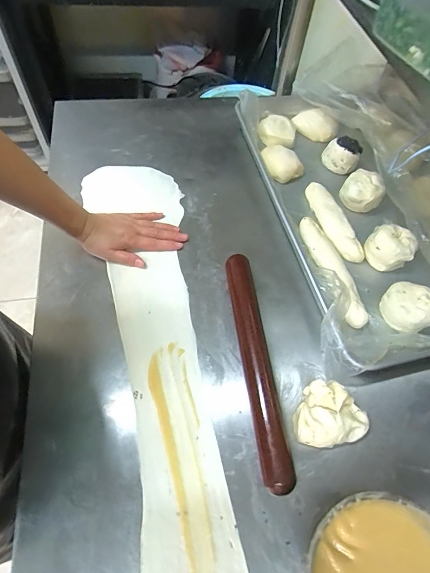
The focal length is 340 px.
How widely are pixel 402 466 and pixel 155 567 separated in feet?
1.057

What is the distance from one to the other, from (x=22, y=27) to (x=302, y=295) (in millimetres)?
1438

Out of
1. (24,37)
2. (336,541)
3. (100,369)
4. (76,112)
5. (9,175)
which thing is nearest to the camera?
(336,541)

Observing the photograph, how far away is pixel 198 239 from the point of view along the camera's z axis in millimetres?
595

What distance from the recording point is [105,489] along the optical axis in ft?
1.302

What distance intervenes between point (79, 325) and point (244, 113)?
534mm

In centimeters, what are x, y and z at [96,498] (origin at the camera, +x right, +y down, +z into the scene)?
(-13.6, 24.2, 39.2)

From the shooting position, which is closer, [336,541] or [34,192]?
[336,541]

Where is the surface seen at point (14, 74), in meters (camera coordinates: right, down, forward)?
(-0.740, -0.782, 1.268)

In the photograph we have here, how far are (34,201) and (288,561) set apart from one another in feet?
1.746

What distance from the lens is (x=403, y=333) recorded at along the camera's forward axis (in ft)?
1.685

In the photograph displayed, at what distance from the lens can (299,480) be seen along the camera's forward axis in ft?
1.387

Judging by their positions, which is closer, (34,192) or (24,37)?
(34,192)

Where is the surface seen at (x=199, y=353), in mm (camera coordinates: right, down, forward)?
(-22, 95, 489)

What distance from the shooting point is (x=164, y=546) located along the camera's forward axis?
0.377m

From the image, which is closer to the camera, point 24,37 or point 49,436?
point 49,436

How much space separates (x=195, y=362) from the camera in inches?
18.99

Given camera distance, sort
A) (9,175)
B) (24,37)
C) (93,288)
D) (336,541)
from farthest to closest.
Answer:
1. (24,37)
2. (93,288)
3. (9,175)
4. (336,541)

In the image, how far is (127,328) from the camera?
50.2 cm

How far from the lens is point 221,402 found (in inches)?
17.96

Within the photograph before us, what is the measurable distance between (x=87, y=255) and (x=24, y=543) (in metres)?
0.380

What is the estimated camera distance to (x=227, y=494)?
0.408 m

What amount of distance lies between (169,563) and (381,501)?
9.31 inches
